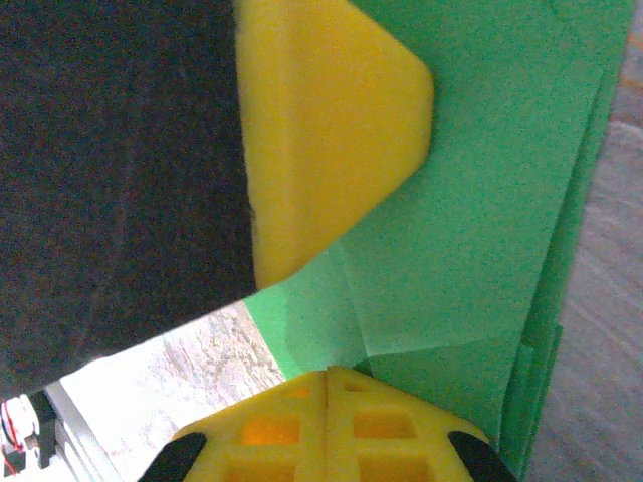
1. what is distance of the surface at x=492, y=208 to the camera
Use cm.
Approximately 6.2 cm.
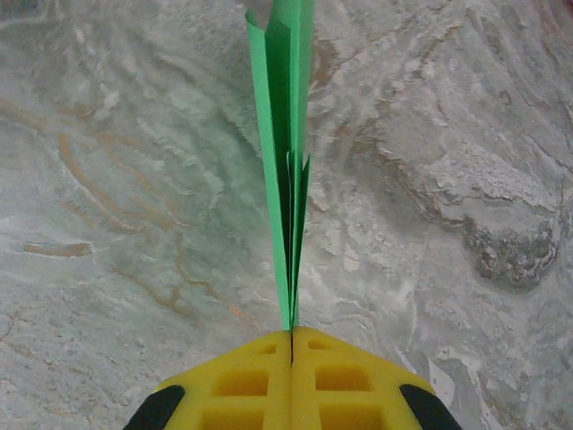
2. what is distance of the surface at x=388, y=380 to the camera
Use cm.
Approximately 6.5 cm.
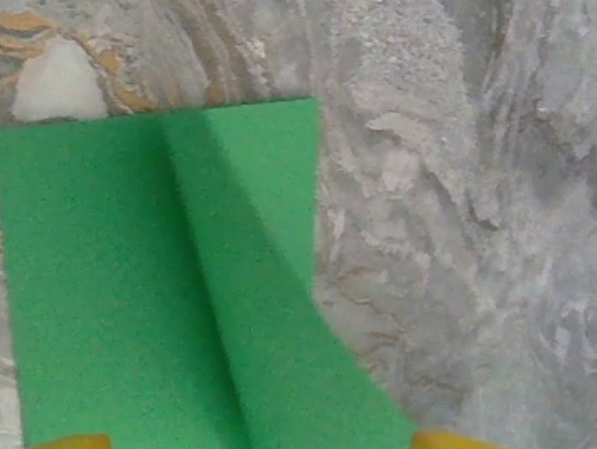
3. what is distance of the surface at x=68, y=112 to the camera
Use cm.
Approximately 13.2 cm.
